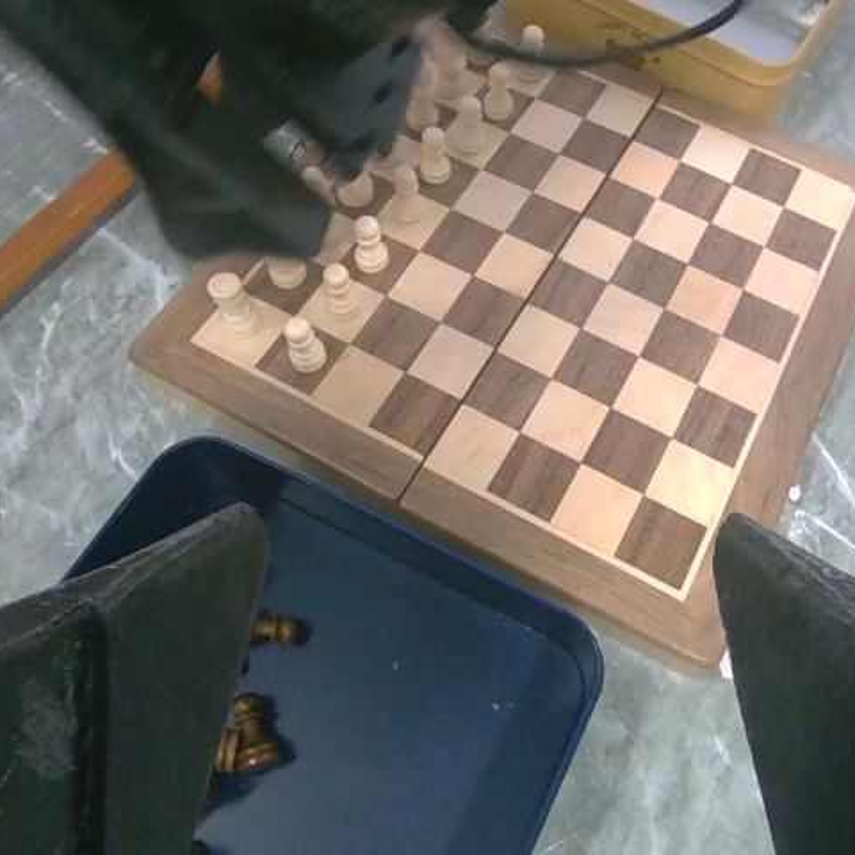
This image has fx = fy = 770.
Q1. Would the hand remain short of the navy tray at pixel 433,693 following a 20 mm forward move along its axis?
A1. yes

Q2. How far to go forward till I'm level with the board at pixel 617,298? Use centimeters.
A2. The board at pixel 617,298 is 20.4 cm ahead.

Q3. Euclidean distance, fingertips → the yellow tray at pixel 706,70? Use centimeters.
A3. Something like 36.5 cm.

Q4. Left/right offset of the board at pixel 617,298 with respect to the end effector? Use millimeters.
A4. 52 mm to the right or so.

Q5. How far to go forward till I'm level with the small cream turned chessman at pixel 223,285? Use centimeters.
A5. I'd say 17.9 cm.

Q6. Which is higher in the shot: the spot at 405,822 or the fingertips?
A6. In the shot, the fingertips appear higher than the spot at 405,822.

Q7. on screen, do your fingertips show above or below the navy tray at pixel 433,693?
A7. The fingertips appear above the navy tray at pixel 433,693 in the photo.

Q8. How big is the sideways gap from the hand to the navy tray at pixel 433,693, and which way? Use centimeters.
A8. Approximately 2.8 cm to the left.

